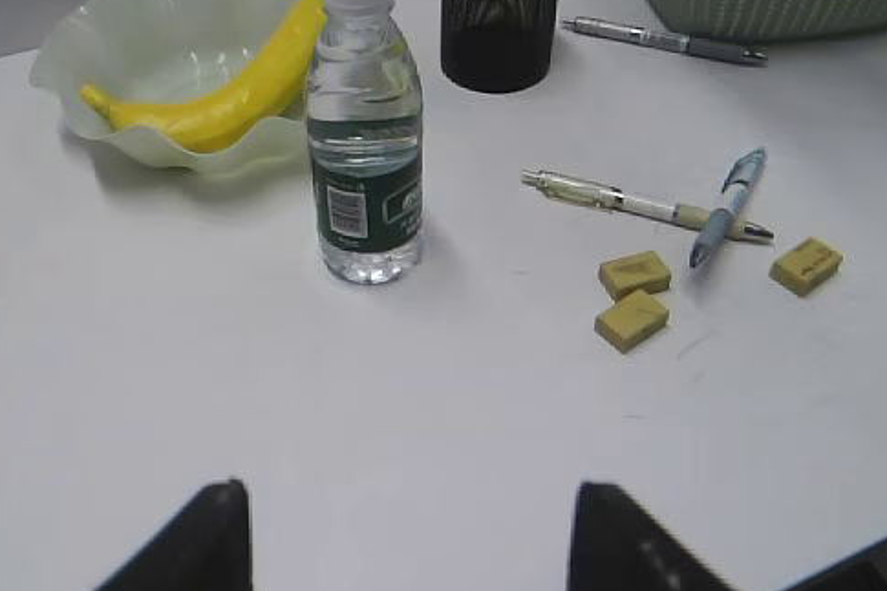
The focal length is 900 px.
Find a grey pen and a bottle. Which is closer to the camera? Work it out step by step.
Grey pen: pixel (683, 44), depth ~ 64.1 cm
Bottle: pixel (364, 105), depth ~ 41.4 cm
Compare the depths: 41.4 < 64.1
Closer to the camera: bottle
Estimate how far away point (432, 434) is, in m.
0.42
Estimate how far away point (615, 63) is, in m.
0.64
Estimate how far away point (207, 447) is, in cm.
42.1
